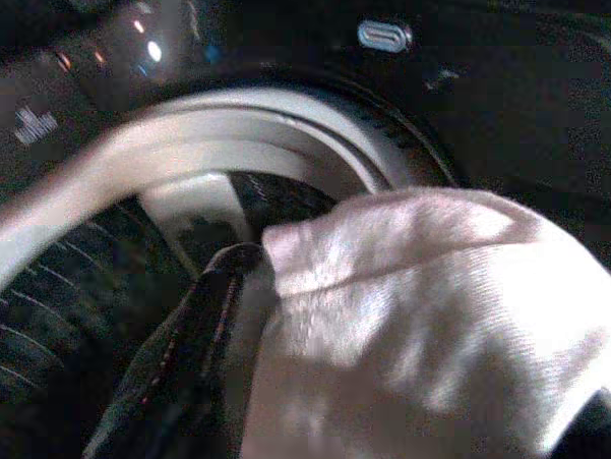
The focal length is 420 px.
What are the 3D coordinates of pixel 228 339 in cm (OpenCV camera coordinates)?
(-1.3, 1.8, 6.8)

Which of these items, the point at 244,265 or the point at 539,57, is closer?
the point at 244,265

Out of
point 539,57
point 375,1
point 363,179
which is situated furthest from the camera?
point 363,179

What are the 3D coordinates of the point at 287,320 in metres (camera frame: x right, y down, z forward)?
(-0.004, 0.021, 0.094)

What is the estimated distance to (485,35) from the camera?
0.231 metres

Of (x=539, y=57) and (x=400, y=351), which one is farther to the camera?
(x=539, y=57)

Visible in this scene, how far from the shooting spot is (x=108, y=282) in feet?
1.656

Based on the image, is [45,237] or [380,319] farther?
[45,237]

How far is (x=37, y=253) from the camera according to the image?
0.422 metres

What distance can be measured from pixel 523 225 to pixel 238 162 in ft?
1.299

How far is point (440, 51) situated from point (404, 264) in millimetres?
214

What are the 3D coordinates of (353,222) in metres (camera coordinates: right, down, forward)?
(0.011, -0.001, 0.094)

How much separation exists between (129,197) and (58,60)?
0.175 meters

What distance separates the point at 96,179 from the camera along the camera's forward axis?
1.380 feet

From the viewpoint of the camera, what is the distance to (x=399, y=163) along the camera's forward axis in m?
0.314

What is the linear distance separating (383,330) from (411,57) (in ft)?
0.776

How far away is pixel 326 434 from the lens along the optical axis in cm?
8.3

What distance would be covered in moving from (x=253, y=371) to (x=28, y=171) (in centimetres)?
36.7

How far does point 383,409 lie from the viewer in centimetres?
7.4

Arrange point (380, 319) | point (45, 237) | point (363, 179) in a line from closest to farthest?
point (380, 319), point (363, 179), point (45, 237)

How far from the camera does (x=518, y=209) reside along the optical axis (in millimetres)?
81

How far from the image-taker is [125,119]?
0.398 meters

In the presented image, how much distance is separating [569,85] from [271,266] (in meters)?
0.200
